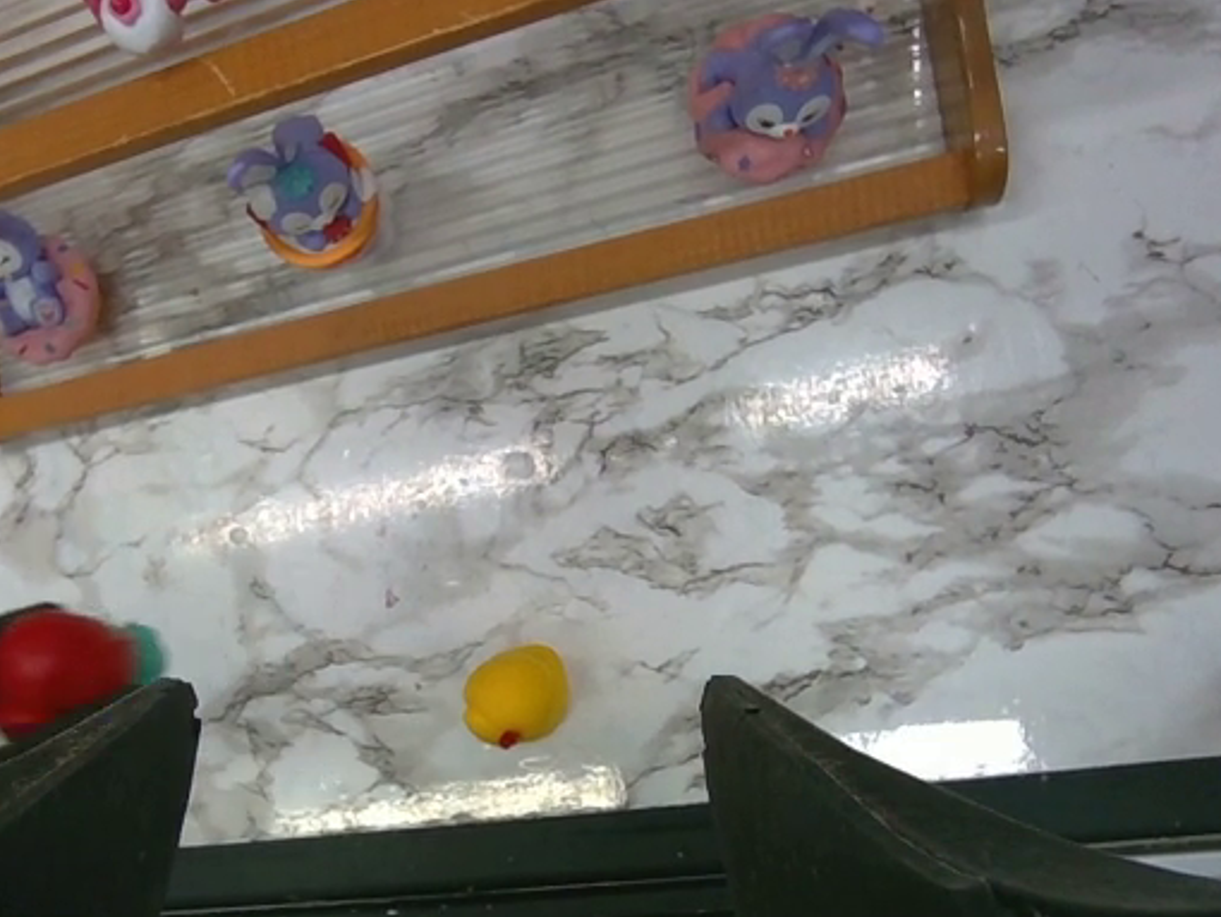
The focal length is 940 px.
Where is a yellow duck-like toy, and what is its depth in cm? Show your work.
Position in the image: (515, 690)
Edges: (465, 710), (567, 684)
Span in pixels = √((567 − 465)² + (710 − 684)²) = 105 px
True span ≈ 4.4 cm
Distance = focal length × true span / span in pixels = 940 × 4.4 / 105 = 39.4 cm
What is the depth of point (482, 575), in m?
0.43
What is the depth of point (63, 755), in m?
0.11
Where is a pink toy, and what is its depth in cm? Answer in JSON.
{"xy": [767, 92], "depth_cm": 32.2}
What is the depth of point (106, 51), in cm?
30.0
